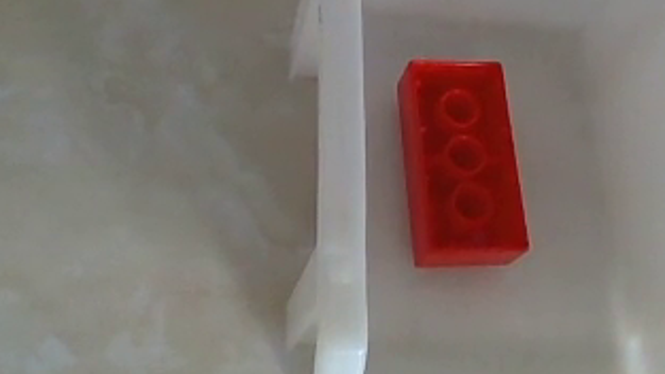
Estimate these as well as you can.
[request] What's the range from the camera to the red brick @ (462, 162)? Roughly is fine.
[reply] ~0.26 m
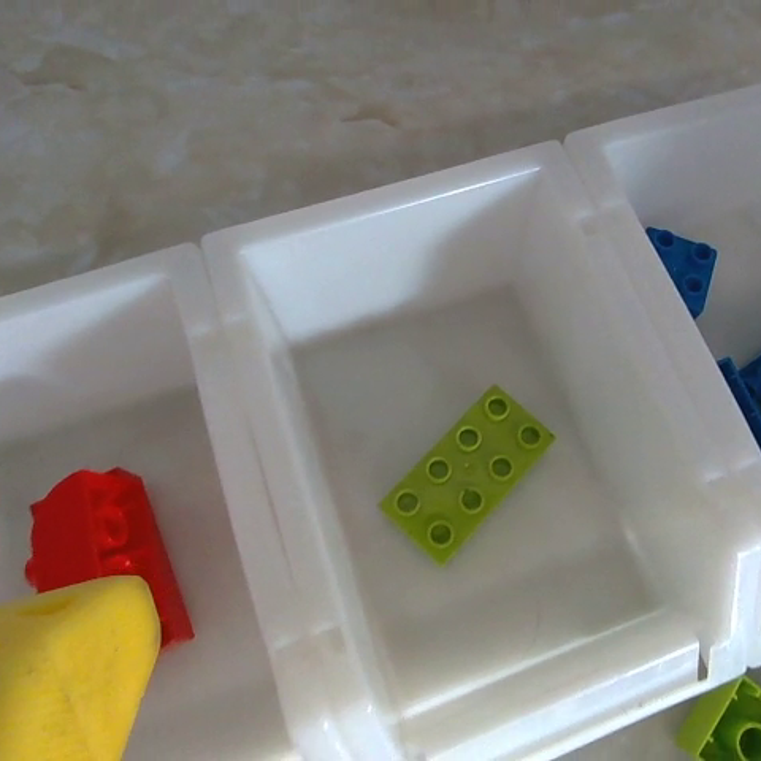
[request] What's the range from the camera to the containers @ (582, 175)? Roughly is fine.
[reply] ~0.20 m
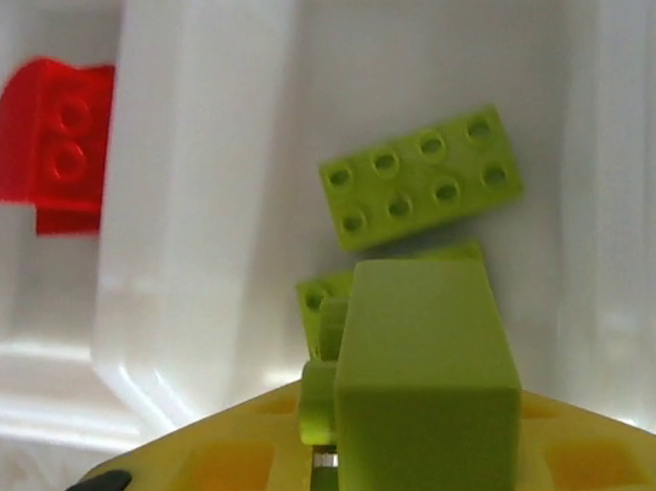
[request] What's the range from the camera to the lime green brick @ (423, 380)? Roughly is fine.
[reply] ~0.06 m
